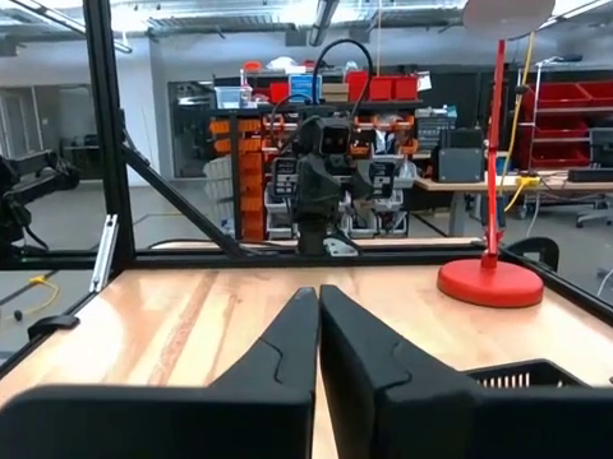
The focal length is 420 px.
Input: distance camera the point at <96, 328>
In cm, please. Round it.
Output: The depth is 53 cm.
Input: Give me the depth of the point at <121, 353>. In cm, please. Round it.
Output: About 47 cm from the camera.
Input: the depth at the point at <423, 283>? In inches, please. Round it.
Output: Somewhere near 27 in.
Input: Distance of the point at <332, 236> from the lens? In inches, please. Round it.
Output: It's about 33 in away.
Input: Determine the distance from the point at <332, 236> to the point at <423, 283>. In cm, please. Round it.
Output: I'd say 21 cm.
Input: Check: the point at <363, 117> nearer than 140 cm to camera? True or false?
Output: false
